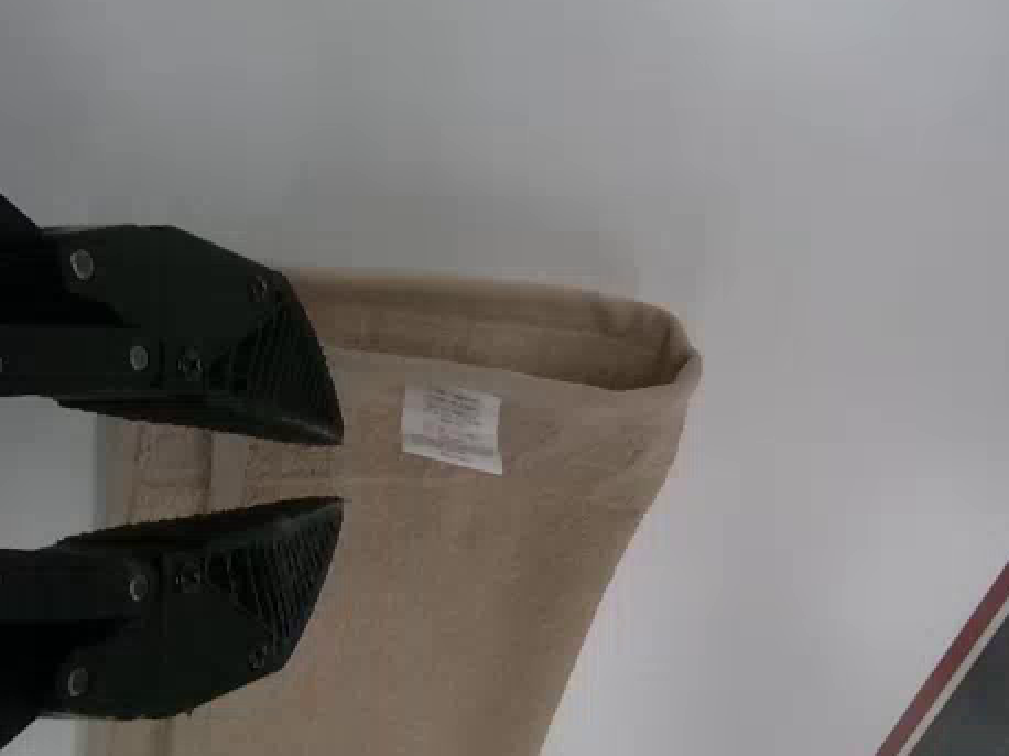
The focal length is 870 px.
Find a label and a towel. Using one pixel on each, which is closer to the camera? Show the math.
Label: at (452, 426), depth: about 26.1 cm
Towel: at (439, 589), depth: about 31.2 cm
Compare the depths: 26.1 < 31.2
Closer: label
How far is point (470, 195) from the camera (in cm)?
24.1
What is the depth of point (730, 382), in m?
0.344
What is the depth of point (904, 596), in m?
0.542
